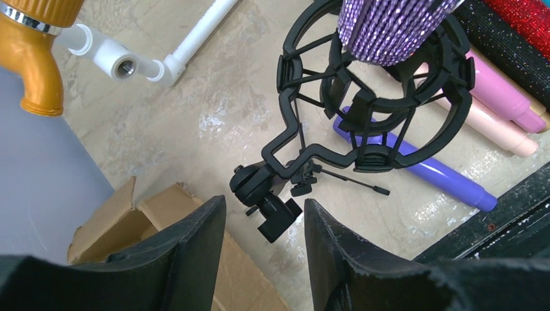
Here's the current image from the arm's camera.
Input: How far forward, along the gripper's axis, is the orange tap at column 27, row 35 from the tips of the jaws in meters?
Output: 0.077 m.
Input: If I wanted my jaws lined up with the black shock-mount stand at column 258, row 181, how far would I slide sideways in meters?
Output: 0.002 m left.
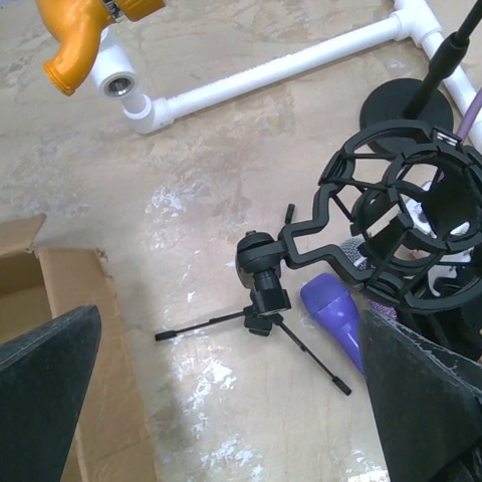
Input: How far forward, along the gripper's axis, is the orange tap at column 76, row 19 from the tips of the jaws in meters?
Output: 0.158 m.
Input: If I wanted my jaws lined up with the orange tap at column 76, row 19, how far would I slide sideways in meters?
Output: 0.084 m left.
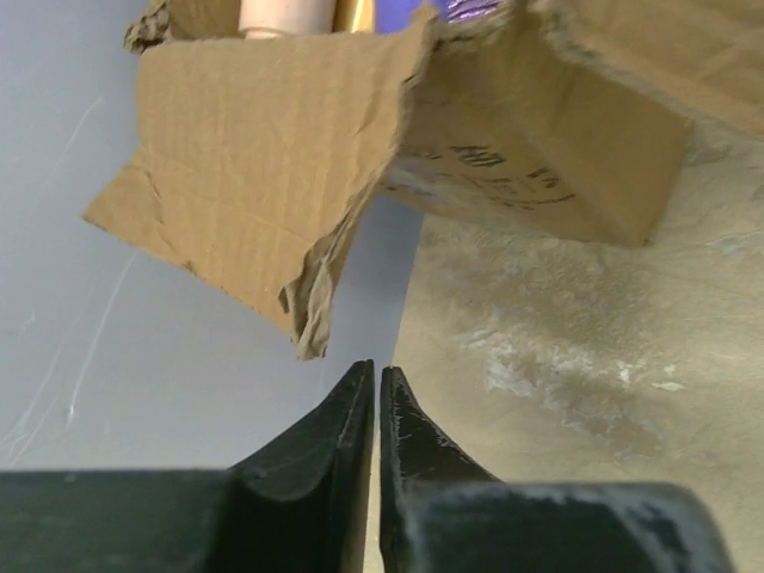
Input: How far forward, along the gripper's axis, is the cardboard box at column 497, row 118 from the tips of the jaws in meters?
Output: 0.018 m.
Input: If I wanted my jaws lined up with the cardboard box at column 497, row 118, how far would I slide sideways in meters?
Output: 0.027 m right.
